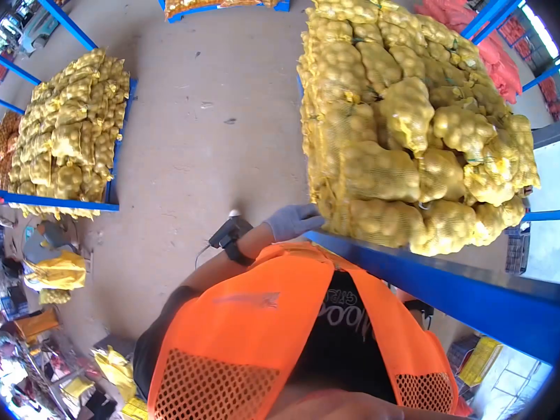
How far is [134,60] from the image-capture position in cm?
144.0

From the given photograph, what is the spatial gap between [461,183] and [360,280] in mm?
731

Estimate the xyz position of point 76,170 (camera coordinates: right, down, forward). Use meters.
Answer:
(-1.291, -0.240, 0.889)

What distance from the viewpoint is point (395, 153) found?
23.26 inches

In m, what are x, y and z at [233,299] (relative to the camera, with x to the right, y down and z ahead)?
(-0.053, 0.106, 0.236)

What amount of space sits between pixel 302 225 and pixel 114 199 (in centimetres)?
165.2

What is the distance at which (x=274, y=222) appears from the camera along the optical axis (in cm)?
43.1

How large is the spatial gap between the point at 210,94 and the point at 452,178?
5.269ft

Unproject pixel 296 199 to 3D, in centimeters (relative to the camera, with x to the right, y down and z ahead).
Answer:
(11.4, -7.0, 148.9)

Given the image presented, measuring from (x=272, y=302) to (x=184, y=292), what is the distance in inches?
8.98

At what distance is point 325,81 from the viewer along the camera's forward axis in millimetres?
745

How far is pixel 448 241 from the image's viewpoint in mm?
581

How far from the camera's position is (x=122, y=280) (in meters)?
1.368

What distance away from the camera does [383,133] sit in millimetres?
735

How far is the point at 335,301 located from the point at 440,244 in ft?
1.937

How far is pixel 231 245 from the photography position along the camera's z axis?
42.3cm

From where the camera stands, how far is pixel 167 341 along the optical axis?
0.568ft

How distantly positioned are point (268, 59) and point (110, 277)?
2.258 m
